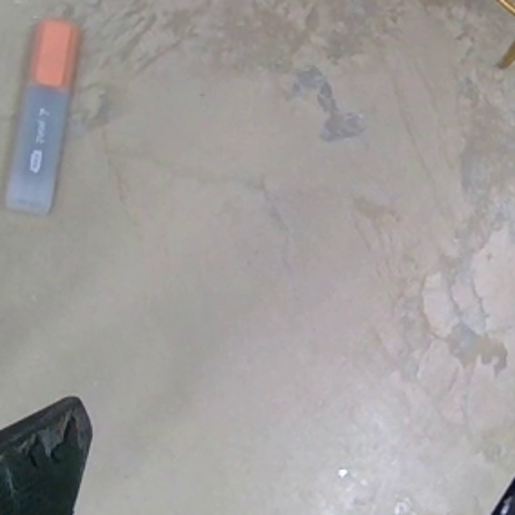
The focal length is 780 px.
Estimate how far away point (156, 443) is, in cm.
43.4
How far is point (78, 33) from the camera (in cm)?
47.0
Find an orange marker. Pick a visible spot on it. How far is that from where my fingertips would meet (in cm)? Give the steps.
Where the fingertips would meet: pixel (329, 415), depth ≈ 14.8 cm
Orange marker: pixel (57, 35), depth ≈ 44.7 cm
Forward = object depth - fingertip depth = 44.7 - 14.8 = 29.9 cm
Right of the fingertips ≈ -17.3 cm
Down from the fingertips ≈ -16.8 cm
Total distance = sqrt(forward^2 + right^2 + down^2) = sqrt(29.9^2 + (-17.3)^2 + (-16.8)^2) = 38.4 cm
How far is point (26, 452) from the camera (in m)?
0.12
